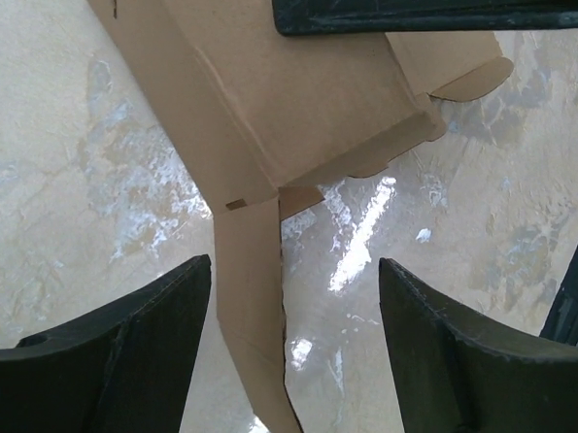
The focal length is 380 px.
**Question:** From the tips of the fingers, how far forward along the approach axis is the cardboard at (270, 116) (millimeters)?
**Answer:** 26

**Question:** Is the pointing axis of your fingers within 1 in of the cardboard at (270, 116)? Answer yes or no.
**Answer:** No

